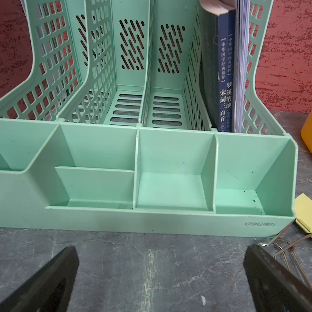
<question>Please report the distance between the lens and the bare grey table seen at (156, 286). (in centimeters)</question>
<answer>16.4</answer>
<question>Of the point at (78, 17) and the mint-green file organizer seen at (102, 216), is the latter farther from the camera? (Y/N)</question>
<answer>N</answer>
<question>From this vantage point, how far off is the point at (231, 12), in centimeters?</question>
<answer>14.0</answer>
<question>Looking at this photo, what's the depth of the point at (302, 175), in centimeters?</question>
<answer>26.3</answer>
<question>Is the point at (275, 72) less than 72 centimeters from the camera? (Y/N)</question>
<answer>Y</answer>
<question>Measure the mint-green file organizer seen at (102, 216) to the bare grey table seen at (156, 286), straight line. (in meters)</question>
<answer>0.079</answer>
